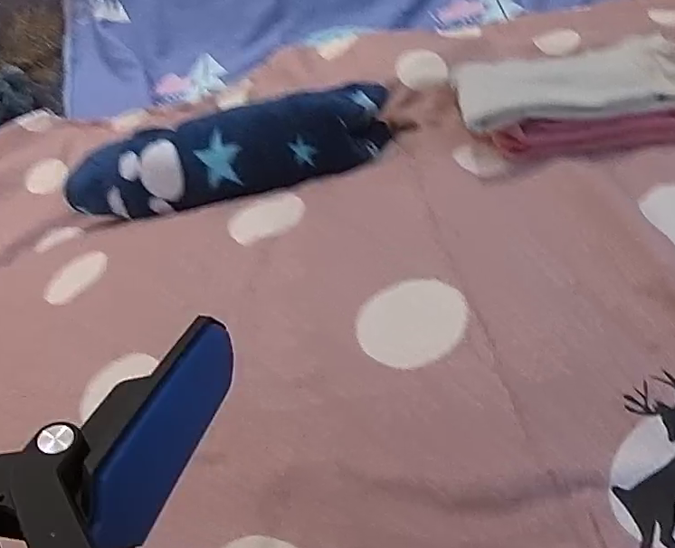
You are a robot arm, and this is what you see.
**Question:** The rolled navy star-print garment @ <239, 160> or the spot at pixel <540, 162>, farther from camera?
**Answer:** The rolled navy star-print garment @ <239, 160>.

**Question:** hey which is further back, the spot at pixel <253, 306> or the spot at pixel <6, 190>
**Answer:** The spot at pixel <6, 190>.

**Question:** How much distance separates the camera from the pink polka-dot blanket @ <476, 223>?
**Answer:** Approximately 39.3 centimetres.

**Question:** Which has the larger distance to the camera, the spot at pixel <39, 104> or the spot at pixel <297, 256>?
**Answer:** The spot at pixel <39, 104>.

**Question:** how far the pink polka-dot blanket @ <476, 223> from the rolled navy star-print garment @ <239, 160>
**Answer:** Approximately 26.6 centimetres.

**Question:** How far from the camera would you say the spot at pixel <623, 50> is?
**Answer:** Approximately 46.4 centimetres.

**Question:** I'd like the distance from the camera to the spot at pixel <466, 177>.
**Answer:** Approximately 43.8 centimetres.

